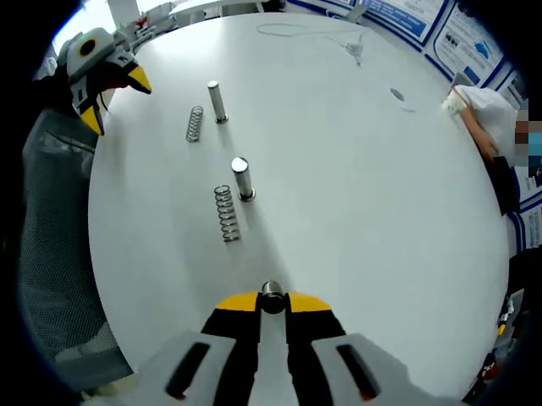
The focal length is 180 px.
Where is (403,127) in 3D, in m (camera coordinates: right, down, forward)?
(0.223, -0.141, 0.224)

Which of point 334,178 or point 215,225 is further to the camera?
point 334,178

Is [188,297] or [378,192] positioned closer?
[188,297]

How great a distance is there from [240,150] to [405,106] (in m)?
0.342

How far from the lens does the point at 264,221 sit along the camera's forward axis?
6.55 inches

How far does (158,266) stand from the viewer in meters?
0.146

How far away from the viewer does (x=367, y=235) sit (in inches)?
6.65

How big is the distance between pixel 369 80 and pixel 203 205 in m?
0.381

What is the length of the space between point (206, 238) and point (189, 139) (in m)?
0.120

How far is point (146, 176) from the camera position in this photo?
0.171 metres

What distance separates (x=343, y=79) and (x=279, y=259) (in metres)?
0.320

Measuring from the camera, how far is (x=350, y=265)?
16.0 cm

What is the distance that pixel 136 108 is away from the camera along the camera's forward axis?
0.665 feet

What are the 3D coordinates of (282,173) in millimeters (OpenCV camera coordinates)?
(8, -36, 181)

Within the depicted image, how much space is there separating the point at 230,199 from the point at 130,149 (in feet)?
0.576

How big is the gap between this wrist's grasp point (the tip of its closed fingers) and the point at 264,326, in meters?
0.050

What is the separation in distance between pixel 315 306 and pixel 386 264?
0.425ft

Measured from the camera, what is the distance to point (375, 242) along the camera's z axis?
167 millimetres

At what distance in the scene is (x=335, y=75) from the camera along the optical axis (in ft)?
0.803

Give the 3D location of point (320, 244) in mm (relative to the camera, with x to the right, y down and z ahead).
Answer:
(44, 34, 163)

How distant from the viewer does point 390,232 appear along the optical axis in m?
0.172

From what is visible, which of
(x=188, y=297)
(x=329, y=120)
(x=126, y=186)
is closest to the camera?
(x=188, y=297)

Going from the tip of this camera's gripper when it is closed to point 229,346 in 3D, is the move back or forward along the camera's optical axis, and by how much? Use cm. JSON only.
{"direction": "back", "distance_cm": 7.6}

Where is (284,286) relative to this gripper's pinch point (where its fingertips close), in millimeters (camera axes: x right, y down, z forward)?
(6, 8, 25)

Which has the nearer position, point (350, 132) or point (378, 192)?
point (378, 192)

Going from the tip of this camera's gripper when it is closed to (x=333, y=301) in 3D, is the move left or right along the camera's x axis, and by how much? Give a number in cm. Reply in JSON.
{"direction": "right", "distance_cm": 5.3}

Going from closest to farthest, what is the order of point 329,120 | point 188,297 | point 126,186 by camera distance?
point 188,297 < point 126,186 < point 329,120
